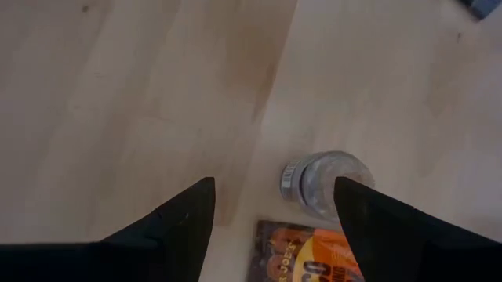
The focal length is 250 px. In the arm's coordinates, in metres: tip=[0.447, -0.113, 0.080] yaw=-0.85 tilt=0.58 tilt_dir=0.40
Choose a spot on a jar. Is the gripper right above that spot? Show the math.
Jar: pixel (318, 184)
Where the gripper would land: (248, 190)
Error right in the picture: about 0.025 m
Error up in the picture: about 0.002 m
Picture right, in the arm's axes = (cos(yaw), sin(yaw)) = (cos(-0.85), sin(-0.85)) = (0.660, -0.751)
Picture up, in the arm's axes = (-sin(yaw), cos(yaw)) = (0.751, 0.660)
Move = error right * picture right + error up * picture up = 0.025 * (0.660, -0.751) + 0.002 * (0.751, 0.660) = (0.018, -0.017) m
New position = tip + move = (0.447, -0.113) + (0.018, -0.017) = (0.465, -0.130) m
Length of the move = sqrt(0.018^2 + (-0.017)^2) = 0.025 m
Lined up (within 0.02 m)? 0.025 >= 0.02, so no
